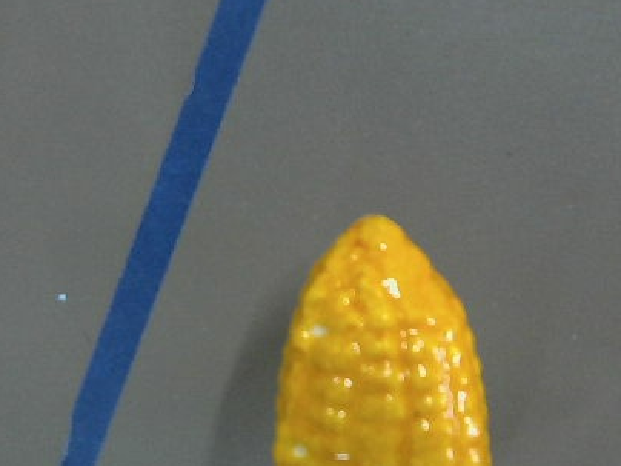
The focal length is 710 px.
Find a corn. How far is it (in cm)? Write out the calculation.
Location: (383, 452)
Edges: (278, 407), (486, 407)
Size in pixels = 486 - 278 = 208 px
Real size ≈ 3.8 cm
Distance = focal length * real size / size in pixels = 710 * 3.8 / 208 = 13.0 cm
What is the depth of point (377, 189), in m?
0.170
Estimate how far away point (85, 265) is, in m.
0.175
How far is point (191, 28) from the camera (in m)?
0.165
